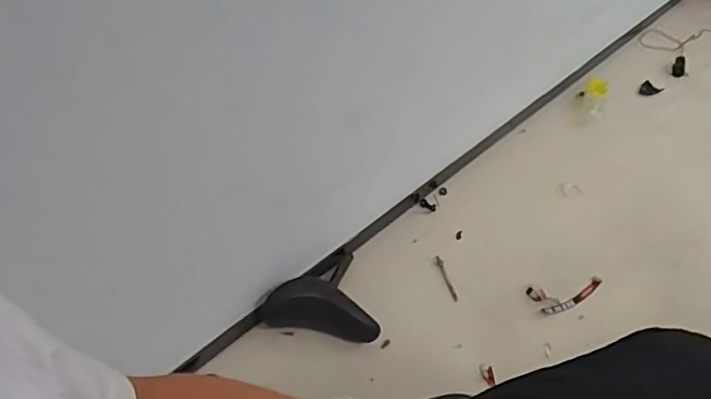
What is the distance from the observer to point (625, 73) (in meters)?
1.63

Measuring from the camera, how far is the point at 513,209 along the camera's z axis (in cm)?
133.9

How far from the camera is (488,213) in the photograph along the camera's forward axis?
132.6 cm

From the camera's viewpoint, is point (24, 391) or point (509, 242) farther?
point (509, 242)

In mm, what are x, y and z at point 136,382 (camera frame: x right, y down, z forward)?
(-149, 125, 387)

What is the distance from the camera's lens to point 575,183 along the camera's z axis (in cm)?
141.2

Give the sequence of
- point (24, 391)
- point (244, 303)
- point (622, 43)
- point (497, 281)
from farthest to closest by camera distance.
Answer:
point (622, 43) > point (497, 281) > point (244, 303) > point (24, 391)

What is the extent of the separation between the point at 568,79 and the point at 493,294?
2.381 feet

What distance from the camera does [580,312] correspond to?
1167 mm

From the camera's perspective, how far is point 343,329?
1.08 m

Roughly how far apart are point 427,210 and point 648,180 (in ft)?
1.95

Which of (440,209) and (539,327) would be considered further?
(440,209)

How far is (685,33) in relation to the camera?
1.82 meters

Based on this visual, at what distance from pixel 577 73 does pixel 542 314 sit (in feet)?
2.58

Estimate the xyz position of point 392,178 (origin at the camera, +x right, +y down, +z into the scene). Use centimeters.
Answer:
(7.5, -4.3, 115.9)

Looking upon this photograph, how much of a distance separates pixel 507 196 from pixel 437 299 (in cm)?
33.4

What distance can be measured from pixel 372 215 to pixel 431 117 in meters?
0.24

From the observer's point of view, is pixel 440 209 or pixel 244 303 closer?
pixel 244 303

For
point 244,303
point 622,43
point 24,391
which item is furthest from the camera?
point 622,43

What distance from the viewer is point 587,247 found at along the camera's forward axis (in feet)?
4.20

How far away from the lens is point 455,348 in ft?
3.72

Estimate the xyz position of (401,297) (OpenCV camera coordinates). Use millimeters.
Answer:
(96, 205, 1186)

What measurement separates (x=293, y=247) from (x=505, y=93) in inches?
24.92
